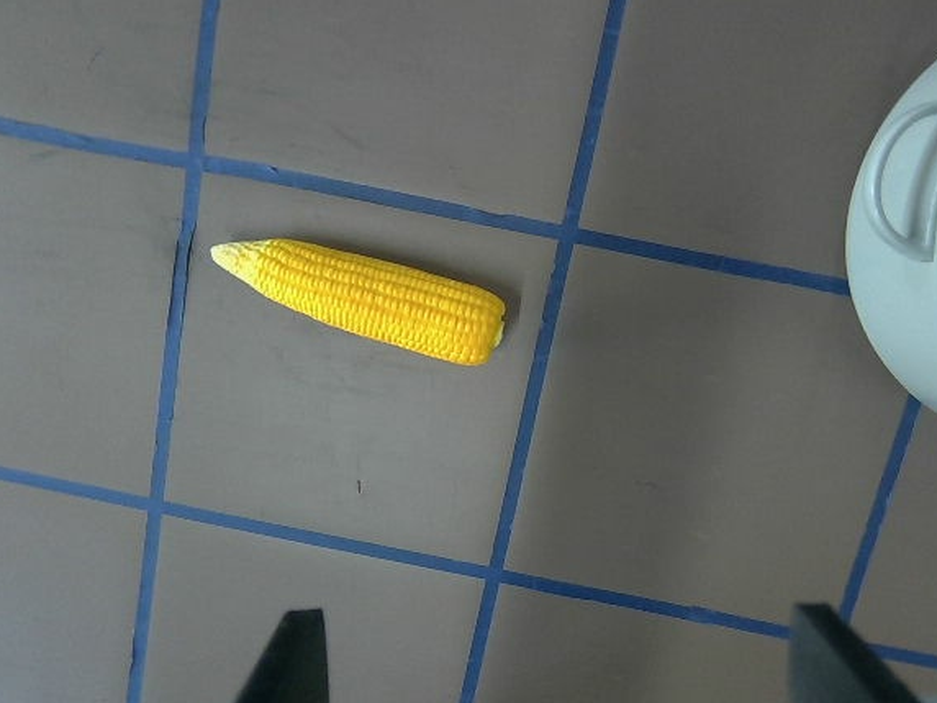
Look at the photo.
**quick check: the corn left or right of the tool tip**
left

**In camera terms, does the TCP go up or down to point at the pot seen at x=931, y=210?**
up

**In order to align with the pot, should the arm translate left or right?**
right

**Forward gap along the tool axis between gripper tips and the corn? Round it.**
about 29 cm

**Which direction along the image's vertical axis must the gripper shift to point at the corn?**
up

